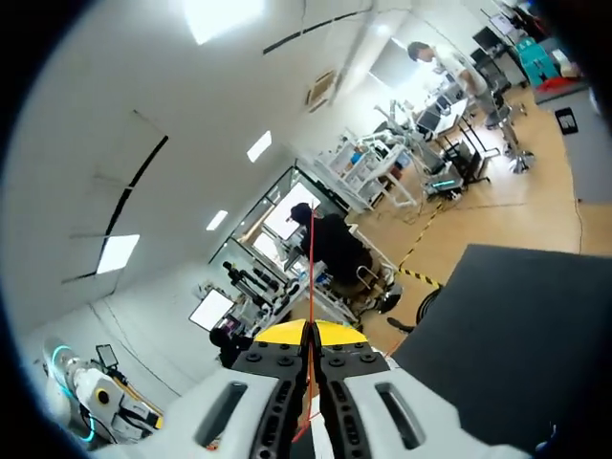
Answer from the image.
Point (x=254, y=219) lies at roughly 6.02 metres from the camera.
Seen from the camera, point (x=183, y=215) lies at a depth of 2.78 metres.
Point (x=375, y=319) lies at a distance from point (x=472, y=141) of about 3.05 metres.
